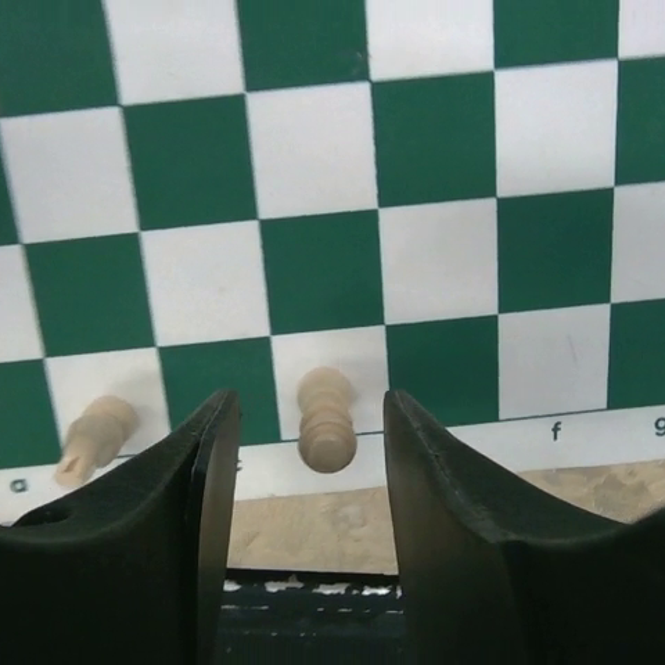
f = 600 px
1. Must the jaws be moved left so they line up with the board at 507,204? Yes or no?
No.
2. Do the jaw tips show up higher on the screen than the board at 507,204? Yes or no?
No.
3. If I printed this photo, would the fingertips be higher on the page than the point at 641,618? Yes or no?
Yes.
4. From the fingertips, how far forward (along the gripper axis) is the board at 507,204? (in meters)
0.068
